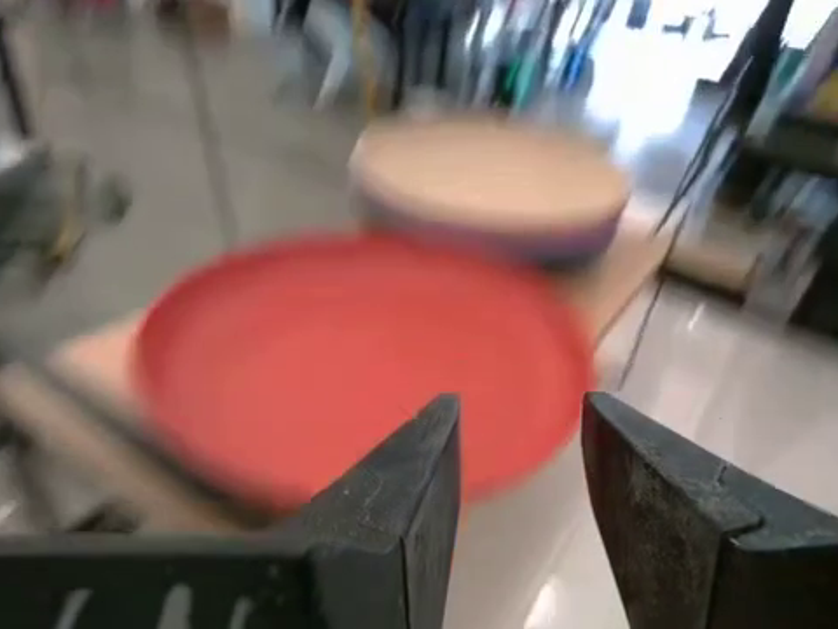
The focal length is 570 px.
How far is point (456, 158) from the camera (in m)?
0.450
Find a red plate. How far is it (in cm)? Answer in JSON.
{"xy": [315, 334], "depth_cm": 28.1}
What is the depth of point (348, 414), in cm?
24.4
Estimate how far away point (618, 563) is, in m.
0.085
